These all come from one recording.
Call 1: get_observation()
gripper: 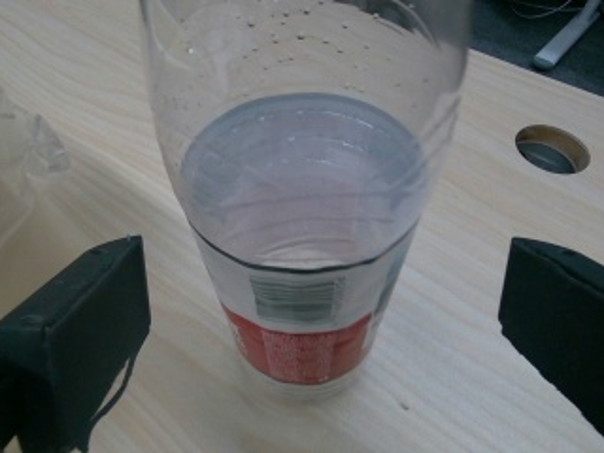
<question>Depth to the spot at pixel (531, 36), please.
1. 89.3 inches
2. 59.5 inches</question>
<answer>2.</answer>
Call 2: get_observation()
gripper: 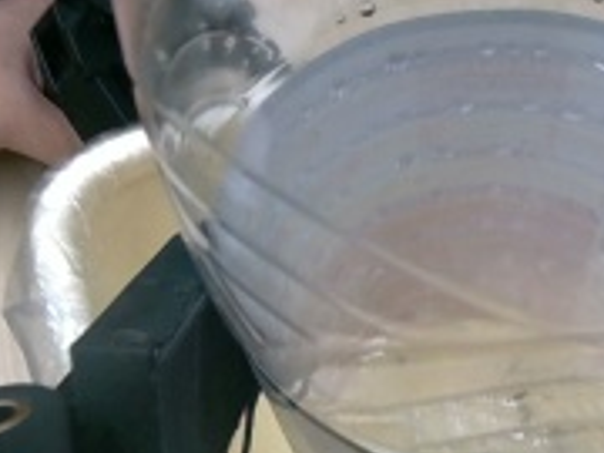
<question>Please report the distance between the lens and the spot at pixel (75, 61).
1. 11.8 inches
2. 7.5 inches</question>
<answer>1.</answer>
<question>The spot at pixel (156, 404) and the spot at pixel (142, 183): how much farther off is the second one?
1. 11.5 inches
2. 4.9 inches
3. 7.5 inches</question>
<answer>2.</answer>
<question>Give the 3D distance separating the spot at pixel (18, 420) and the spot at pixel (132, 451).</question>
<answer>0.4 inches.</answer>
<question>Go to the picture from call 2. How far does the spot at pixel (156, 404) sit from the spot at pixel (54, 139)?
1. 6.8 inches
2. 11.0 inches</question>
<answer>2.</answer>
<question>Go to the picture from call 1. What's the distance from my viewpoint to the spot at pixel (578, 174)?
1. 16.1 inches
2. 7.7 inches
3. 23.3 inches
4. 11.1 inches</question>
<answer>4.</answer>
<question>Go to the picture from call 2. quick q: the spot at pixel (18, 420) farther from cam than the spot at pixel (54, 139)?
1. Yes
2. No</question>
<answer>2.</answer>
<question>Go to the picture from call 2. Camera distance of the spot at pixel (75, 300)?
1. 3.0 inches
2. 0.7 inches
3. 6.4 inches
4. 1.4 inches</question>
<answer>3.</answer>
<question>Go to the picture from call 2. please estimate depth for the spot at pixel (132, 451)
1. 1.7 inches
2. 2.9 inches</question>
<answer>2.</answer>
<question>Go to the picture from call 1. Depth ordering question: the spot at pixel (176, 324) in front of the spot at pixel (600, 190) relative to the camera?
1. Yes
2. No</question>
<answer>1.</answer>
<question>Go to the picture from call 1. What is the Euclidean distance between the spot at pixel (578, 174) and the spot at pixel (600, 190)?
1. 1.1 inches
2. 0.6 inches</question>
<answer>2.</answer>
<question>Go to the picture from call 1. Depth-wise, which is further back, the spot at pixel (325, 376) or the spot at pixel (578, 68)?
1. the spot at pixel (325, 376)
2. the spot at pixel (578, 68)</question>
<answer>2.</answer>
